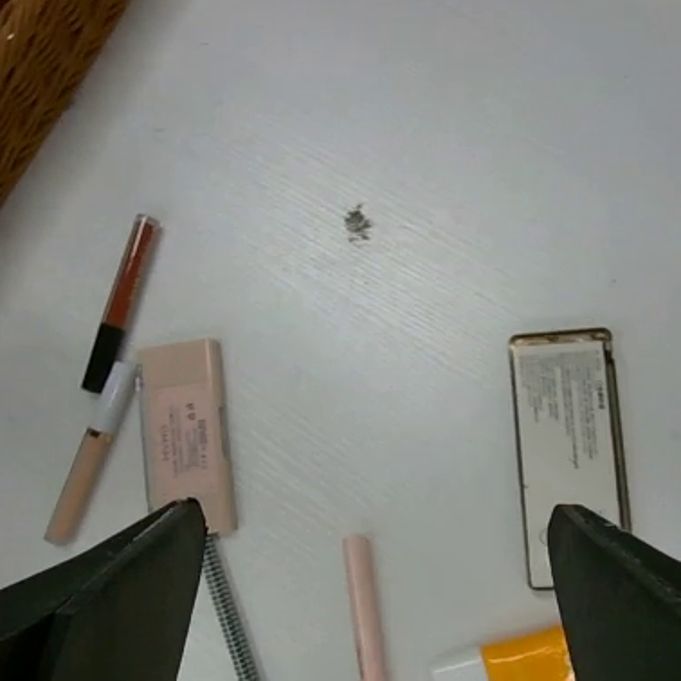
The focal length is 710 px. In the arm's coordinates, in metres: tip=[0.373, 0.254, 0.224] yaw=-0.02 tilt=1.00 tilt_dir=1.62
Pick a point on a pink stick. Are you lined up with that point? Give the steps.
Pink stick: pixel (373, 665)
Where the gripper would land if lowered vertically: (425, 518)
Error right in the image ≈ -0.027 m
Error up in the image ≈ -0.073 m
Image right, in the arm's axes = (cos(yaw), sin(yaw)) = (cos(-0.02), sin(-0.02)) = (1.000, -0.020)
Image up, in the arm's axes = (-sin(yaw), cos(yaw)) = (0.020, 1.000)
Move = error right × image right + error up × image up = -0.027 × (1.000, -0.020) + (-0.073) × (0.020, 1.000) = (-0.028, -0.072) m
New position = tip + move = (0.373, 0.254) + (-0.028, -0.072) = (0.345, 0.182) m
Distance to move = √((-0.028)² + (-0.072)²) = 0.077 m
Lined up (within 0.02 m)? 0.077 ≥ 0.02, so no
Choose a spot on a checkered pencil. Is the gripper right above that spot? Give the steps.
Checkered pencil: pixel (247, 665)
Where the gripper would land if lowered vertically: (425, 518)
Error right in the image ≈ -0.092 m
Error up in the image ≈ -0.074 m
Image right, in the arm's axes = (cos(yaw), sin(yaw)) = (cos(-0.02), sin(-0.02)) = (1.000, -0.020)
Image up, in the arm's axes = (-sin(yaw), cos(yaw)) = (0.020, 1.000)
Move = error right × image right + error up × image up = -0.092 × (1.000, -0.020) + (-0.074) × (0.020, 1.000) = (-0.093, -0.072) m
New position = tip + move = (0.373, 0.254) + (-0.093, -0.072) = (0.280, 0.182) m
Distance to move = √((-0.093)² + (-0.072)²) = 0.118 m
Lined up (within 0.02 m)? 0.118 ≥ 0.02, so no
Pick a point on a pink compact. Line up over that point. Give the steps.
Pink compact: pixel (184, 431)
Where the gripper would land if lowered vertically: (425, 518)
Error right in the image ≈ -0.126 m
Error up in the image ≈ 0.046 m
Image right, in the arm's axes = (cos(yaw), sin(yaw)) = (cos(-0.02), sin(-0.02)) = (1.000, -0.020)
Image up, in the arm's axes = (-sin(yaw), cos(yaw)) = (0.020, 1.000)
Move = error right × image right + error up × image up = -0.126 × (1.000, -0.020) + 0.046 × (0.020, 1.000) = (-0.125, 0.049) m
New position = tip + move = (0.373, 0.254) + (-0.125, 0.049) = (0.248, 0.303) m
Distance to move = √((-0.125)² + 0.049²) = 0.134 m
Lined up before moving (within 0.02 m)? 0.134 ≥ 0.02, so no
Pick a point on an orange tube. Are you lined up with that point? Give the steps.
Orange tube: pixel (514, 678)
Where the gripper would land if lowered vertically: (425, 518)
Error right in the image ≈ 0.041 m
Error up in the image ≈ -0.074 m
Image right, in the arm's axes = (cos(yaw), sin(yaw)) = (cos(-0.02), sin(-0.02)) = (1.000, -0.020)
Image up, in the arm's axes = (-sin(yaw), cos(yaw)) = (0.020, 1.000)
Move = error right × image right + error up × image up = 0.041 × (1.000, -0.020) + (-0.074) × (0.020, 1.000) = (0.040, -0.075) m
New position = tip + move = (0.373, 0.254) + (0.040, -0.075) = (0.413, 0.179) m
Distance to move = √(0.040² + (-0.075)²) = 0.085 m
Lined up (within 0.02 m)? 0.085 ≥ 0.02, so no
